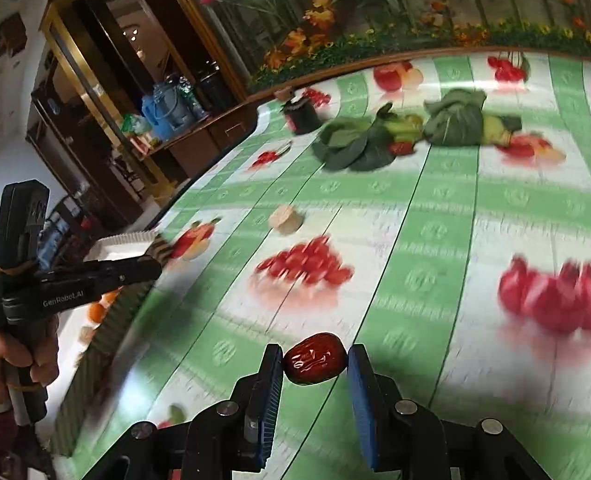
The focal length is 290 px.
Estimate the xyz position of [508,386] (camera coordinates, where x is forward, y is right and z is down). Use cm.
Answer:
(10.4, 11.2, 7.2)

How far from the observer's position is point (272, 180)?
39.1 centimetres

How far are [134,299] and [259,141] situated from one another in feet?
1.317

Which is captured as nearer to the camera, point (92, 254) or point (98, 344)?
point (98, 344)

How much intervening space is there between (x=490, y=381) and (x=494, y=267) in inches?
3.12

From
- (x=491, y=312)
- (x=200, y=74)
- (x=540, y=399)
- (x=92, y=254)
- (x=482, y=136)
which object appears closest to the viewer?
(x=540, y=399)

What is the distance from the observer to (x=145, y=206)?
3676mm

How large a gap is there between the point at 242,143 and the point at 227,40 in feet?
3.449

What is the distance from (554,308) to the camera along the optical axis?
0.383 ft

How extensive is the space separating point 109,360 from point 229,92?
1445 mm

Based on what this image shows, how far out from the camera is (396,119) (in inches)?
12.53

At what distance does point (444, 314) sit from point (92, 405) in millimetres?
360

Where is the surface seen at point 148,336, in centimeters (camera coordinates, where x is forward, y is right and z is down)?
(26.5, -15.8, 9.7)

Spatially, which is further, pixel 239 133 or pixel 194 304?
pixel 239 133

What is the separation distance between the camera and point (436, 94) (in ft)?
1.257

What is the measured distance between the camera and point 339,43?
104.1 cm

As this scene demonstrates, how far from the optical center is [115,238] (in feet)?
1.394

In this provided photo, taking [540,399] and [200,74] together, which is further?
[200,74]

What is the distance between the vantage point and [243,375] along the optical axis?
7.22 inches

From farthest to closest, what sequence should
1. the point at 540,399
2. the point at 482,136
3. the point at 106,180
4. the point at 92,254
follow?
the point at 106,180 → the point at 92,254 → the point at 482,136 → the point at 540,399

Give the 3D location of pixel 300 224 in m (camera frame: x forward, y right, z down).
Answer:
(0.279, 0.005, -0.015)

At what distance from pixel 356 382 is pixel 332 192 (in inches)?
9.38

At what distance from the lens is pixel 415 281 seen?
0.180m
